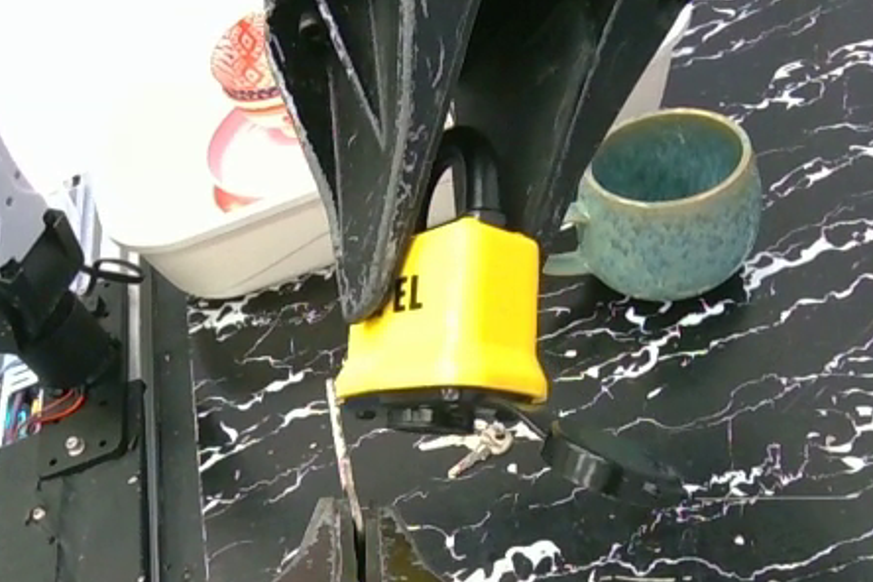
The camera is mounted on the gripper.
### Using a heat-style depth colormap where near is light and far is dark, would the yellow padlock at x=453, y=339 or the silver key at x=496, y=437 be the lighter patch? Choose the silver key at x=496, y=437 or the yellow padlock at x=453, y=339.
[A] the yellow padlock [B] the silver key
[A]

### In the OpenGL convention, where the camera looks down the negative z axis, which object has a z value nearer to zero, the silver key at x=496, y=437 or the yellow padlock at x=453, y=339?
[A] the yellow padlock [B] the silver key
[A]

